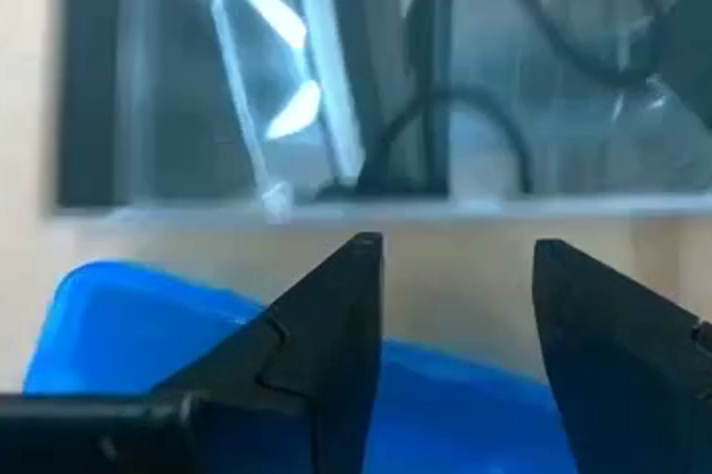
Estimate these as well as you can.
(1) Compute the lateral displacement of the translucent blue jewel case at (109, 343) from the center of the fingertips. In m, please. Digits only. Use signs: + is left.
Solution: 0.062
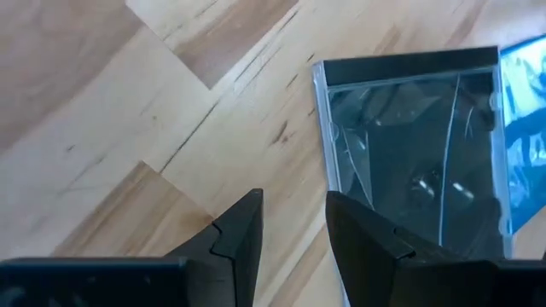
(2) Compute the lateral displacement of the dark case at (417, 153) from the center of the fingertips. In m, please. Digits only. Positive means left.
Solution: -0.075
